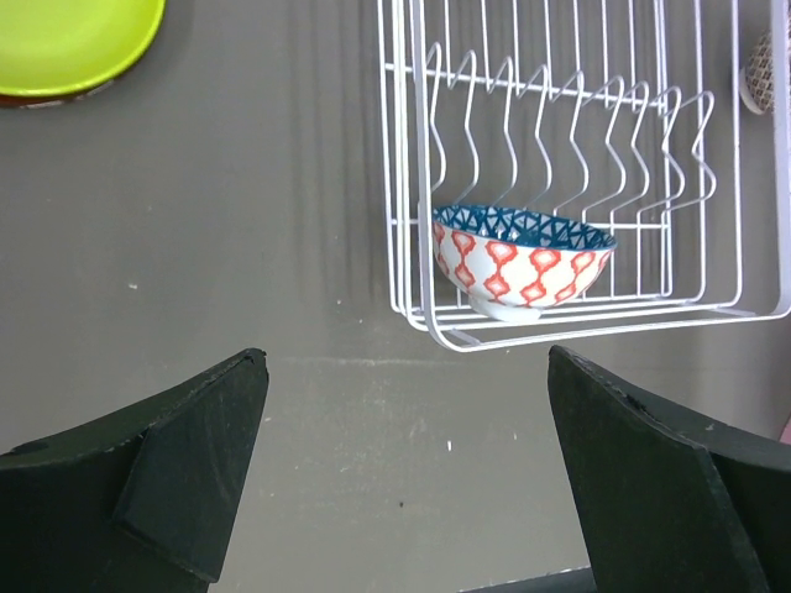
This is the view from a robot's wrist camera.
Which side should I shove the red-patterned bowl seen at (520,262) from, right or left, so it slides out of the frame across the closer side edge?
left
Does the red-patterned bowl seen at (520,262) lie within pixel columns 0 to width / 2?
no
